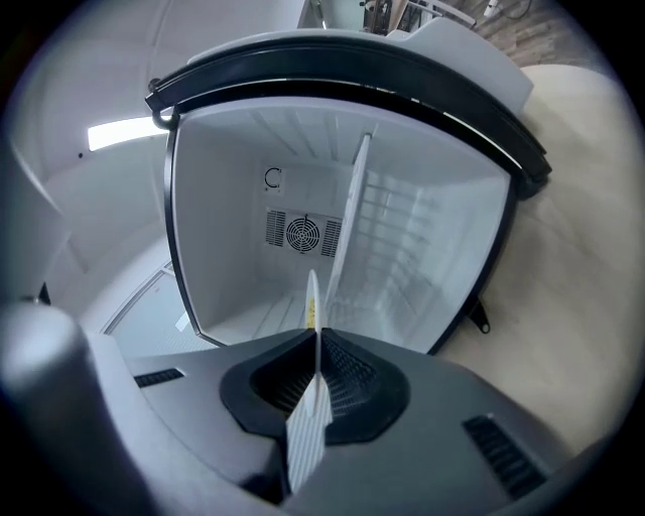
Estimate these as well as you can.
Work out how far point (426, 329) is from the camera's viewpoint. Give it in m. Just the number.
0.21
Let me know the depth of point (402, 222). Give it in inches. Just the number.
13
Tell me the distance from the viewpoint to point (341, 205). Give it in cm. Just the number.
33
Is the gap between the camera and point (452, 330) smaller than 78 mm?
no
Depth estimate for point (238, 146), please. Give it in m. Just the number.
0.23
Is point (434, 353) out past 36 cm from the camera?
no
